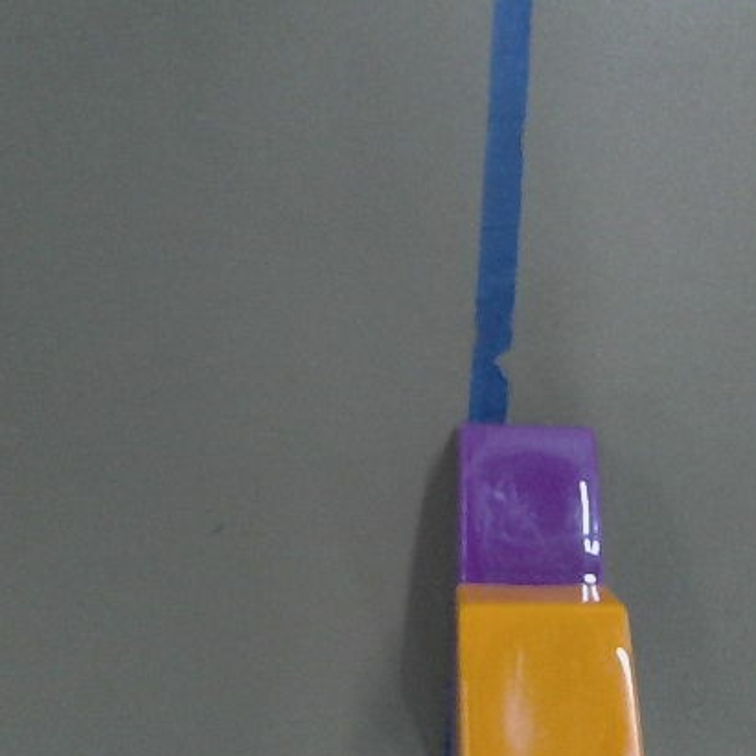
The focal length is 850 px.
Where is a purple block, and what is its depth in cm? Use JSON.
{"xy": [526, 477], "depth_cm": 18.5}
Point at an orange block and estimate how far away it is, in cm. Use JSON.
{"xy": [549, 740], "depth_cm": 15.1}
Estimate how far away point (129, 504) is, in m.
0.210
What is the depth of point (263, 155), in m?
0.213
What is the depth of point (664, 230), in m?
0.216
